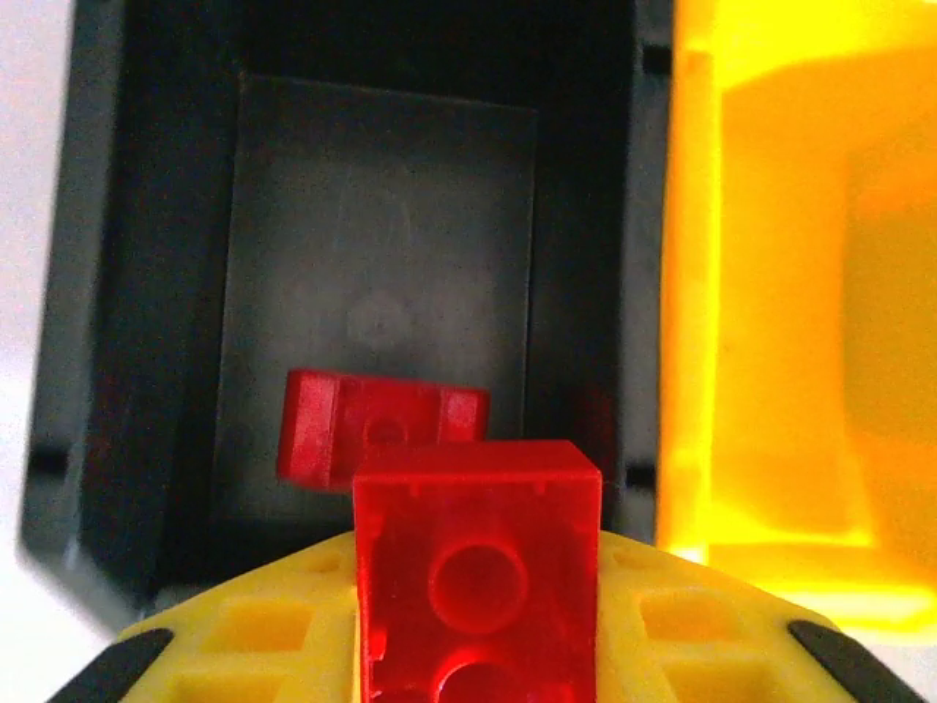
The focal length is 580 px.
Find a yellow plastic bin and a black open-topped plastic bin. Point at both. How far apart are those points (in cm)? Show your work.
Yellow plastic bin: pixel (798, 372), depth ≈ 20.6 cm
Black open-topped plastic bin: pixel (412, 189), depth ≈ 18.7 cm
Difference in the image plane ≈ 15.0 cm
Depth difference = 20.6 - 18.7 = 1.9 cm
Total distance = sqrt(difference in the image plane^2 + depth difference^2) = sqrt(15.0^2 + 1.9^2) = 15.1 cm
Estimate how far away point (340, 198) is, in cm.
18.4
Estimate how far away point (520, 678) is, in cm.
7.1
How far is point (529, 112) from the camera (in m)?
0.194
